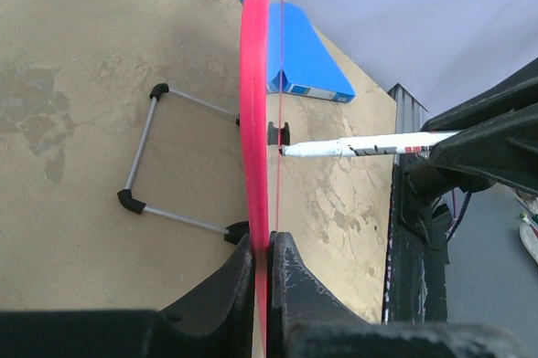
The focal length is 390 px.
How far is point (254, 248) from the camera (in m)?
0.123
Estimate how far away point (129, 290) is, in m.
0.299
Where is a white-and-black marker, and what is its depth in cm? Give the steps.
Pixel: (400, 143)
Opposite edges: (281, 148), (435, 143)
Size in the image = √((435 − 281)² + (148 − 143)²) = 154 px
True size ≈ 8.1 cm
Distance = focal length × true size / size in the image = 390 × 8.1 / 154 = 20.5 cm
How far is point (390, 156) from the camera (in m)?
0.685
